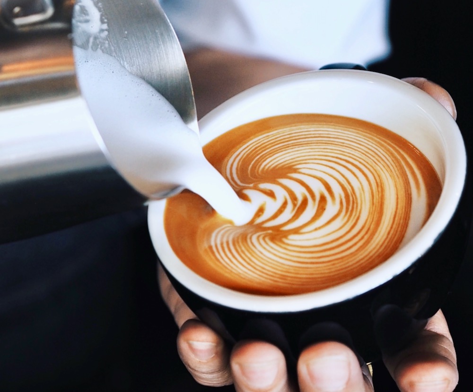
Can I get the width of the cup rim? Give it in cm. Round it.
about 10 cm
